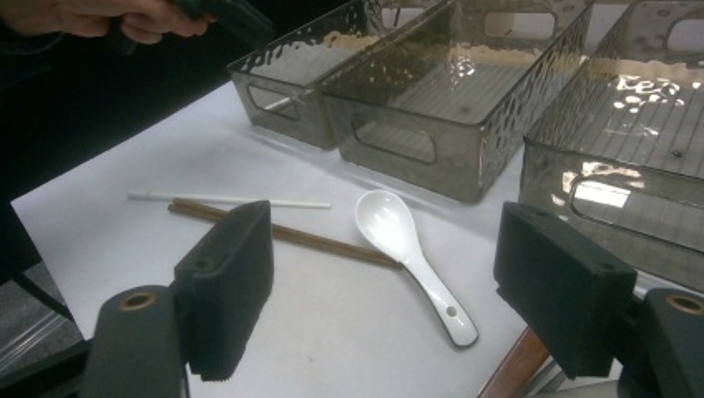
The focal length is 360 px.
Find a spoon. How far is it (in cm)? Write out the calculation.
Position in the image: (384, 219)
Endpoints: (363, 195), (475, 328)
Size in pixels = sqrt((475 - 363)**2 + (328 - 195)**2) = 174 px
True size ~ 12.8 cm
Distance = focal length * true size / size in pixels = 360 * 12.8 / 174 = 26.5 cm
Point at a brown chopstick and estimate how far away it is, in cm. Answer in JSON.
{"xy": [181, 206], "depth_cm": 36.2}
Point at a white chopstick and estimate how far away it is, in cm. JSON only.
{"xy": [143, 194], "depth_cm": 39.8}
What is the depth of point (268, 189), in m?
0.36
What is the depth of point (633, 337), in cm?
6.3
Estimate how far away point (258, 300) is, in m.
0.09
